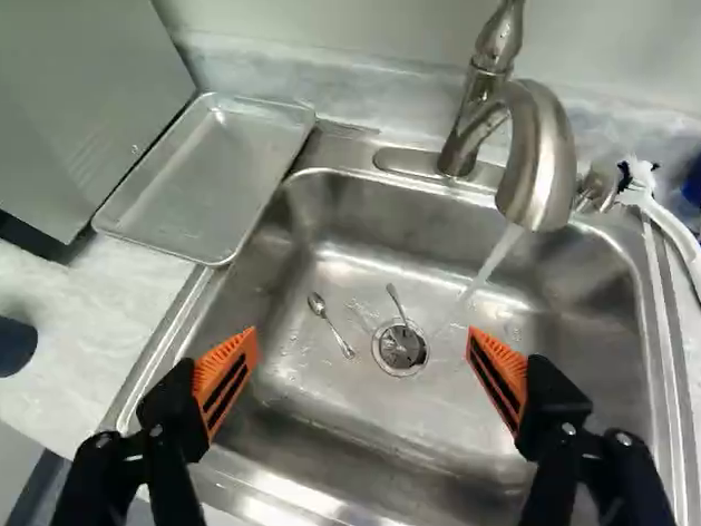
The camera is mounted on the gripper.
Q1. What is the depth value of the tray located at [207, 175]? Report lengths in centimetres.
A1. 45.9 cm.

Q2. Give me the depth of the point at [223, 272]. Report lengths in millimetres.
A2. 371 mm.

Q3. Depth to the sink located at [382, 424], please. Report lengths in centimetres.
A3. 45.4 cm.

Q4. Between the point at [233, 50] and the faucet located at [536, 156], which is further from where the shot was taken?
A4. The point at [233, 50].

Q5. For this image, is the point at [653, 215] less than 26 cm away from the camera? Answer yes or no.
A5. No.

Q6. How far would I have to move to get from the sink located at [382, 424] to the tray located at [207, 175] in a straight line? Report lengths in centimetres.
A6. 52.5 cm.

